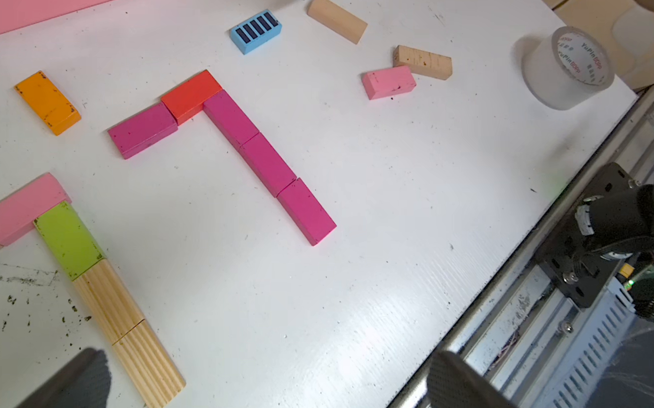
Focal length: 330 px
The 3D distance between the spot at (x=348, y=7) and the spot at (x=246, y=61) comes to 7 inches.
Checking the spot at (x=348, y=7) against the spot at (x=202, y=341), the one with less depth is the spot at (x=202, y=341).
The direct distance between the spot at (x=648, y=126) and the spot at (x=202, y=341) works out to 26 inches.
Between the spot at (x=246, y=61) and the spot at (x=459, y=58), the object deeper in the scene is the spot at (x=459, y=58).
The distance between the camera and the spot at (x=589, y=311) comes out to 16 inches.
